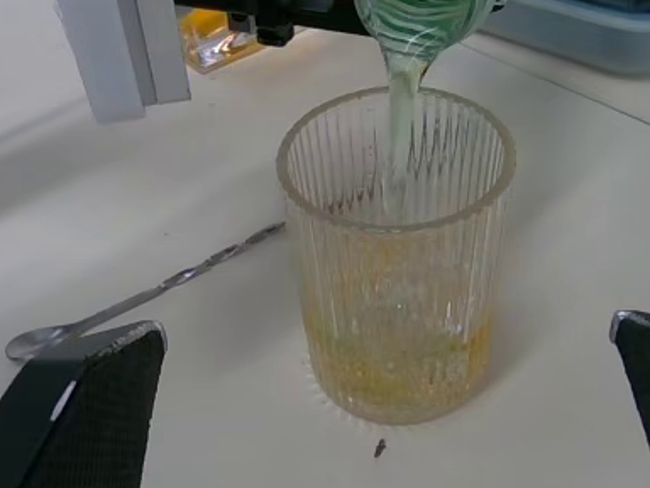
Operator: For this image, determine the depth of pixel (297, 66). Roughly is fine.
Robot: Approx. 41 cm
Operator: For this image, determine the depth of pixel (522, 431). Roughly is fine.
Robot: Approx. 22 cm
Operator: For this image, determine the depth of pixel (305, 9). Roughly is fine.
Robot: Approx. 23 cm
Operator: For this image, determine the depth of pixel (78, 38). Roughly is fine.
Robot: Approx. 17 cm
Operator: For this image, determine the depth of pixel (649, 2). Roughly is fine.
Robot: Approx. 35 cm
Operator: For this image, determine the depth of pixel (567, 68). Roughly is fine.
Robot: Approx. 38 cm
